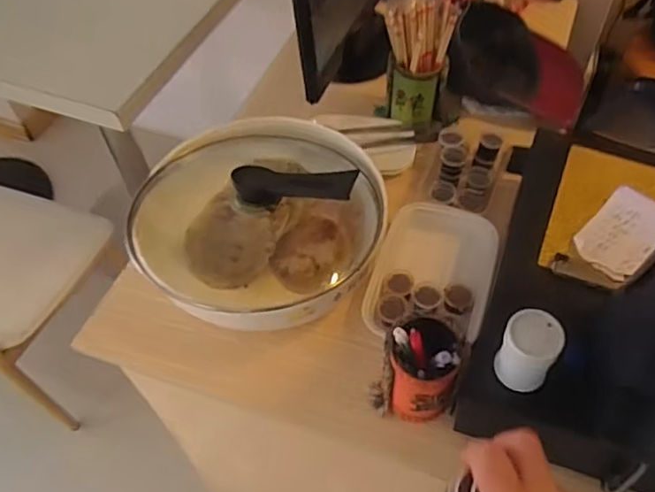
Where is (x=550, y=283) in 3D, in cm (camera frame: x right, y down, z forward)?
(25.5, 4.2, 67.4)

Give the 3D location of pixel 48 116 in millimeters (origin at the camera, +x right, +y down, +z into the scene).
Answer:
(-817, -385, 1875)

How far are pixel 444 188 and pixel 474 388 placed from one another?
0.328m

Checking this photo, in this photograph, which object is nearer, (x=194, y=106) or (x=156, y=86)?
(x=156, y=86)

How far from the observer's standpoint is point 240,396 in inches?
43.45

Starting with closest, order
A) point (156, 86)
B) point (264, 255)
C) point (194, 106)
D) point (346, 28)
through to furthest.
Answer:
point (264, 255)
point (346, 28)
point (156, 86)
point (194, 106)

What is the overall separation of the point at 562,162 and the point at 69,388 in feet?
3.946

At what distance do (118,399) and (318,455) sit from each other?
57.1 cm

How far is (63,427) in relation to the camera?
4.885ft

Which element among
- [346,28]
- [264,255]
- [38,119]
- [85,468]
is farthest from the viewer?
[38,119]

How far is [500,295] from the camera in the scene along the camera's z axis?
685 millimetres

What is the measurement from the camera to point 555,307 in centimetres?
65.6

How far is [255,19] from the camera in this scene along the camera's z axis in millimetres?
1627

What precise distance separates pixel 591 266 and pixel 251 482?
2.786 ft

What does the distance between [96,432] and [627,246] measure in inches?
50.29

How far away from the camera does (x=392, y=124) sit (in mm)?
944

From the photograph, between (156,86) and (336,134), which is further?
(156,86)

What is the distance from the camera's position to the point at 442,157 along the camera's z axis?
86.6 centimetres

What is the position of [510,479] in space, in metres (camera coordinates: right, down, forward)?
(0.114, 0.144, 0.371)

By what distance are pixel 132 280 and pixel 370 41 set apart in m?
0.626

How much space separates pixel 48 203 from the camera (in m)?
1.435

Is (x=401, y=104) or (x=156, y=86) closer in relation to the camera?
(x=401, y=104)

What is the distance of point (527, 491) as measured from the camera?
36.4cm
